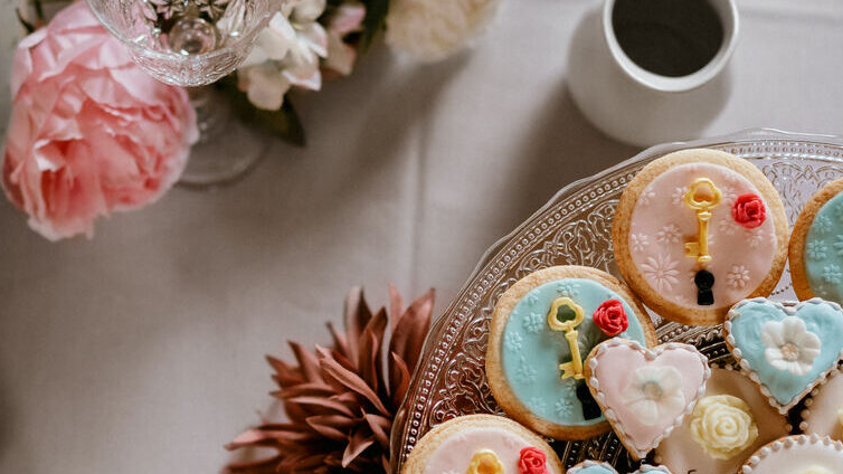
Work out how far the spot at x=293, y=177 is from the camera's viewpoint. I need it in centimeters. Return JSON.
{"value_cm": 70.3}

Please estimate how far the teal iced cookie at x=558, y=347 lies from the heart shaped cookie at x=645, y=389. I need it in centimeters. Return JSON.
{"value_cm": 3.7}

What distance is the teal iced cookie at x=558, y=347 from the camera at in centimeters? Return JSON.
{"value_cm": 55.2}

Estimate how far from the lens the heart shaped cookie at x=645, y=389 is. I need it in centimeters. Return JSON.
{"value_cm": 53.7}

What's the 3D distance the spot at x=751, y=409 to the spot at x=293, y=177 in centimeters? Return JSON.
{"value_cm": 25.3}

How far into the scene is the spot at x=751, y=409, counting from the camera in centimeters? Return JSON.
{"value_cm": 55.9}

